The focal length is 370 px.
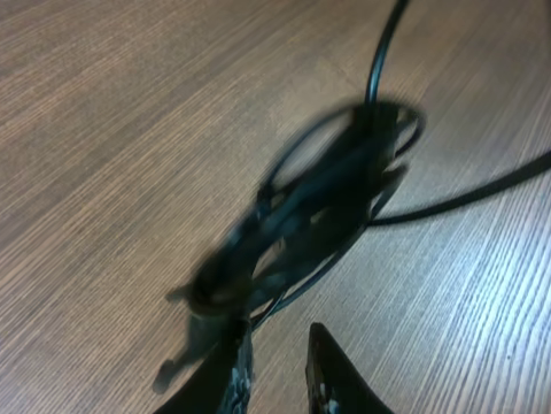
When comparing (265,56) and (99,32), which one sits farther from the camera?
(265,56)

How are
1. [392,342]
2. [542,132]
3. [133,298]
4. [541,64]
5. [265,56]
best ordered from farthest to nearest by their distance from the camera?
1. [541,64]
2. [542,132]
3. [265,56]
4. [392,342]
5. [133,298]

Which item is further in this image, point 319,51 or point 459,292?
point 319,51

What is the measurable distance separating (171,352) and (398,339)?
6.30 inches

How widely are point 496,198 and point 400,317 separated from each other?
164mm

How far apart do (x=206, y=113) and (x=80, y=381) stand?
0.651 ft

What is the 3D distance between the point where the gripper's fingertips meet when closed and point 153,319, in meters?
0.160

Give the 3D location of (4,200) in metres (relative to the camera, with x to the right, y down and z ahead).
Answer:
(-0.168, -0.004, 0.232)

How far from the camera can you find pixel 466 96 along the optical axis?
1.270 ft

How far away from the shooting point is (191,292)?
0.242m

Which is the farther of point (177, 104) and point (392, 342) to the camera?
point (177, 104)

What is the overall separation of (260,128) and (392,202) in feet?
0.415

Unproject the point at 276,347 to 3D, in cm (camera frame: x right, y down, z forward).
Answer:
(0.0, 9.3, 24.5)

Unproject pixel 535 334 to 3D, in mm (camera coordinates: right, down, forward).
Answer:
(219, 107, 305)

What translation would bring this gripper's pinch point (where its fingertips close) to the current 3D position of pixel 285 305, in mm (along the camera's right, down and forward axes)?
(6, 34, 161)

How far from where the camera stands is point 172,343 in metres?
0.229

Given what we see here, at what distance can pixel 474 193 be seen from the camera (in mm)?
341

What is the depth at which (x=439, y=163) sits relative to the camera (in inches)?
13.46

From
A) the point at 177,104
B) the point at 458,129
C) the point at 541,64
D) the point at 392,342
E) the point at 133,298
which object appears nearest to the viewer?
the point at 133,298

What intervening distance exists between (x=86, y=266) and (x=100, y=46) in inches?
6.74

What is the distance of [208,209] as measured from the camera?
0.872 feet

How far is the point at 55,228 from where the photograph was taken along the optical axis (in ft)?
0.769

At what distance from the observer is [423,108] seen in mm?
362

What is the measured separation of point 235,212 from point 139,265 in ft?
0.243

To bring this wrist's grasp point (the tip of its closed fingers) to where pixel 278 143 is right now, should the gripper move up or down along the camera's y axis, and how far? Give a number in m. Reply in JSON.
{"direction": "up", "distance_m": 0.085}

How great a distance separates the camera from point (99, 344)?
21.9cm

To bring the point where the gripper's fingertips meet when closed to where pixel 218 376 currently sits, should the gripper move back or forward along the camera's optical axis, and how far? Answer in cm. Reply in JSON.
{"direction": "back", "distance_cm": 2.7}
